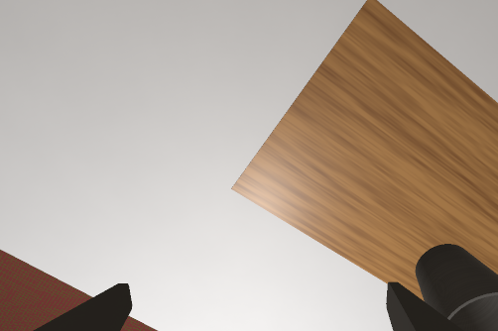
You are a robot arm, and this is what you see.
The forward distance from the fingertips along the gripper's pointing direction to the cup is 6.2 inches.
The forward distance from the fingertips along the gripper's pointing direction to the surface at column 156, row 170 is 7.2 inches.
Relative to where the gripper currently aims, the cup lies 8.2 inches right and 6.3 inches down.
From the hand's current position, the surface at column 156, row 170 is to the left.
